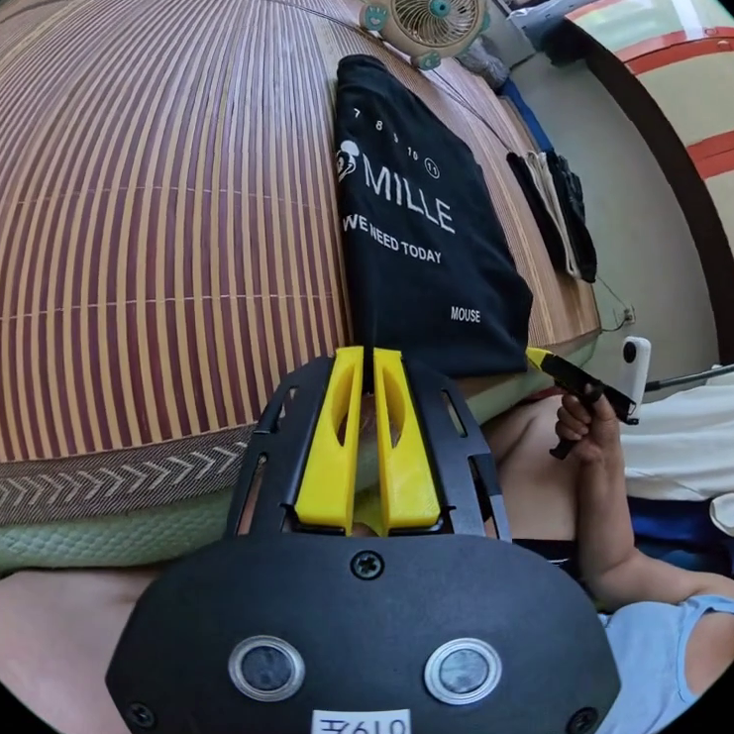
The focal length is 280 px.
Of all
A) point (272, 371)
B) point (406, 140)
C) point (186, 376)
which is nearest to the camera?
point (186, 376)

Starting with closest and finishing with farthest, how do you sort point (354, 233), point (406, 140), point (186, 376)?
1. point (186, 376)
2. point (354, 233)
3. point (406, 140)

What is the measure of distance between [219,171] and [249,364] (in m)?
0.168

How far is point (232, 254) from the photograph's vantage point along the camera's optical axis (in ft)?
0.612

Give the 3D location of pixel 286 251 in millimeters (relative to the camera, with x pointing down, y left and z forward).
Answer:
(-97, 67, 215)

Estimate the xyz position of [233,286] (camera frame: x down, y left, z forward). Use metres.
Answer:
(-0.058, 0.098, 0.185)

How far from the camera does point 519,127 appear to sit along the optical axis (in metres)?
1.218

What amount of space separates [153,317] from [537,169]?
43.72 inches

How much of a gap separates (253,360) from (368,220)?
18.0 cm

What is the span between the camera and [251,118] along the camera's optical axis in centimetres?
19.4

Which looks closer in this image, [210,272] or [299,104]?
[210,272]

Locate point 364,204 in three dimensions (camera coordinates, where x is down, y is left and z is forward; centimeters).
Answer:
(-16.5, 0.2, 25.4)

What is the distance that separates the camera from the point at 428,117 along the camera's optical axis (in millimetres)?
356

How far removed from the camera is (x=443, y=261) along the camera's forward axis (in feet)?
1.080

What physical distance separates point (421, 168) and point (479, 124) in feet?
2.352

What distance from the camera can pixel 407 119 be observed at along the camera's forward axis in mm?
316

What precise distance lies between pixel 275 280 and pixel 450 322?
0.210 meters

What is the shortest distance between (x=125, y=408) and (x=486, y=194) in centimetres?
60.1

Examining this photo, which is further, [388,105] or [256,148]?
[388,105]

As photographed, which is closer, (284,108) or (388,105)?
(284,108)

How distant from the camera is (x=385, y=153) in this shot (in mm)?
286

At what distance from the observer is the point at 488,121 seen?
31.30 inches

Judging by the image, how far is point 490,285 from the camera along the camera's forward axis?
0.401m
